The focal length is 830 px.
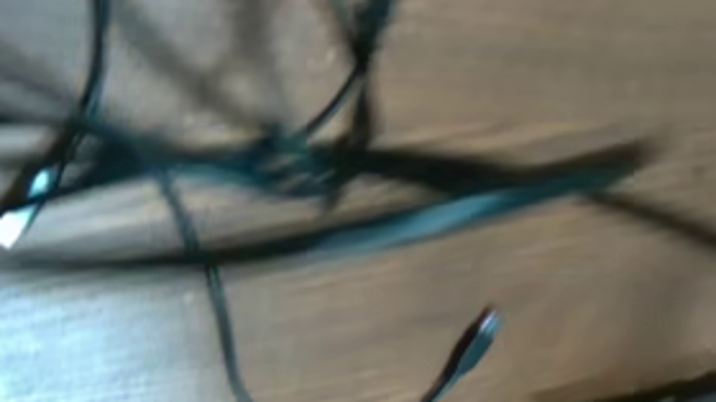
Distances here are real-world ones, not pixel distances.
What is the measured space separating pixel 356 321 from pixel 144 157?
14.4 centimetres

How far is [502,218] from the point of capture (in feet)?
1.524

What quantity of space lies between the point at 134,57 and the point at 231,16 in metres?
0.042

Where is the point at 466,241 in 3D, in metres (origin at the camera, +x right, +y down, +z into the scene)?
(0.061, 0.023, 0.458)

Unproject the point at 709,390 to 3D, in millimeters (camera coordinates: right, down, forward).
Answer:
(269, 145, 601)

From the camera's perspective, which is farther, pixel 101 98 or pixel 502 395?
pixel 502 395

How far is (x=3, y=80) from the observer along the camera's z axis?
1.077 feet

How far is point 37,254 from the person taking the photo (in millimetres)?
356

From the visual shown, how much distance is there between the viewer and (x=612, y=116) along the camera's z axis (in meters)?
0.476

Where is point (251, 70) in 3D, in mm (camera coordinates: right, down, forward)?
(-44, -55, 370)

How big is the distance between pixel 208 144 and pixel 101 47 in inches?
2.32

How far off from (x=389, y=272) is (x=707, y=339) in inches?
12.01

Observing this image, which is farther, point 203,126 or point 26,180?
point 203,126

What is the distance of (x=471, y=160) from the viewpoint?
440mm

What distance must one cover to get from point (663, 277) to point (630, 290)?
0.032 m

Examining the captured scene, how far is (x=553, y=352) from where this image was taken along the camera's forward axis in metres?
0.524

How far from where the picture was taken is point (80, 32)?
334 millimetres

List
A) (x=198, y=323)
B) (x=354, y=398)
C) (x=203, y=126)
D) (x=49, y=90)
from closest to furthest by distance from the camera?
(x=49, y=90)
(x=203, y=126)
(x=198, y=323)
(x=354, y=398)

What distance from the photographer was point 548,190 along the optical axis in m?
0.474

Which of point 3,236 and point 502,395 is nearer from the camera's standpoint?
point 3,236

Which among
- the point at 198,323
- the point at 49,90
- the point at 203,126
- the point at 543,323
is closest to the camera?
the point at 49,90

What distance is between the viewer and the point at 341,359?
0.447 m

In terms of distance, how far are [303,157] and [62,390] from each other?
5.81 inches
